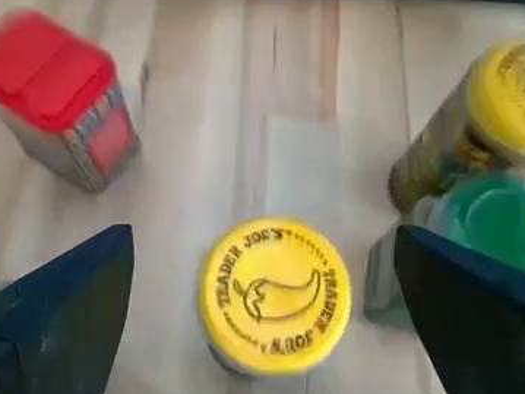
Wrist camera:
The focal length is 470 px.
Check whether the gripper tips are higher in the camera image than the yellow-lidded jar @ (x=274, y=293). yes
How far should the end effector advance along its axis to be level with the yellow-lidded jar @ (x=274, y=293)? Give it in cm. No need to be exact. 2
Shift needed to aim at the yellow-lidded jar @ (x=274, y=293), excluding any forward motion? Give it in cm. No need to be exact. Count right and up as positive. [1, -3]
